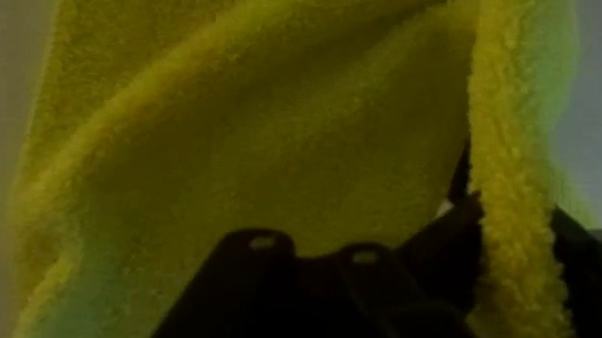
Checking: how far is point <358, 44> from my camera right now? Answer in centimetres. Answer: 19.9cm.
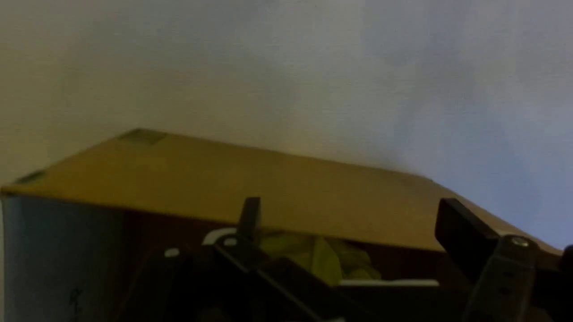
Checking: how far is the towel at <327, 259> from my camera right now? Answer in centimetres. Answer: 47.2cm.
